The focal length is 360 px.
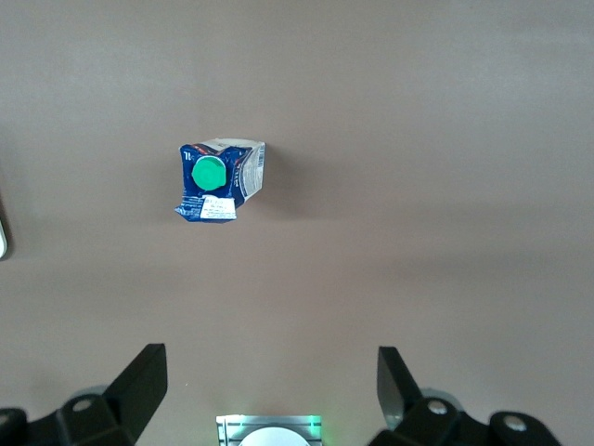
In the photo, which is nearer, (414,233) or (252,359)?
(414,233)

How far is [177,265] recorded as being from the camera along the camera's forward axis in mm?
592

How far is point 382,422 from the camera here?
0.674 meters

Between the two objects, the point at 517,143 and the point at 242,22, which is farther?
the point at 517,143

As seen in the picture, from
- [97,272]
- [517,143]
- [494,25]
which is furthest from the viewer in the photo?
[97,272]

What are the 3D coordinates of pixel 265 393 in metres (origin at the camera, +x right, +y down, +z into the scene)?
(-0.062, 0.312, 0.660)

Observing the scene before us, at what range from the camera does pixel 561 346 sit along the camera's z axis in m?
0.623

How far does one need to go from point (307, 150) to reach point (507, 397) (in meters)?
0.577

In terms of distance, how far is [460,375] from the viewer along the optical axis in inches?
25.32

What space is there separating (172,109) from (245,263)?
261 mm

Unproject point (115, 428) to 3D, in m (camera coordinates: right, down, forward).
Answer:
(-0.050, 0.056, 0.098)

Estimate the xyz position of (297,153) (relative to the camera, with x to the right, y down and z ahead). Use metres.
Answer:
(-0.003, -0.106, 0.539)

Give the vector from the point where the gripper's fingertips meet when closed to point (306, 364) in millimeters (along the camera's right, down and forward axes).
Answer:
(24, 191, 477)

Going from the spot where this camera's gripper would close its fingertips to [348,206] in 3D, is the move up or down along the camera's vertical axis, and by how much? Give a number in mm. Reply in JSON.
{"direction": "up", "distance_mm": 87}

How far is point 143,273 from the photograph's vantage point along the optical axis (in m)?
0.597

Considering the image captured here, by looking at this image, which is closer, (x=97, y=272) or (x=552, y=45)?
(x=552, y=45)

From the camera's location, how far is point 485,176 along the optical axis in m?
0.544

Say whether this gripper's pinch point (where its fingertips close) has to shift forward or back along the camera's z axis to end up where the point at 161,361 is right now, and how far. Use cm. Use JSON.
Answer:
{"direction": "back", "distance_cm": 1.8}

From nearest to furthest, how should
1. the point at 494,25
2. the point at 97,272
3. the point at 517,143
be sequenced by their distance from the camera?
the point at 494,25 → the point at 517,143 → the point at 97,272

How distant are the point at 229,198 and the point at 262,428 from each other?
507mm

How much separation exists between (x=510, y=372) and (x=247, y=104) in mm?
645

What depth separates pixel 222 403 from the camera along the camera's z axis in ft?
2.190

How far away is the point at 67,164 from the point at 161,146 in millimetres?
152

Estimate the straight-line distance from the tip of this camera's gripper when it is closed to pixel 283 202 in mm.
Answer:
408

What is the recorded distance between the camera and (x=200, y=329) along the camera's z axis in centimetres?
62.4

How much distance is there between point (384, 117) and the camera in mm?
523

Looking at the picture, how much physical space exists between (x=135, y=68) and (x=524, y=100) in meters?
0.562
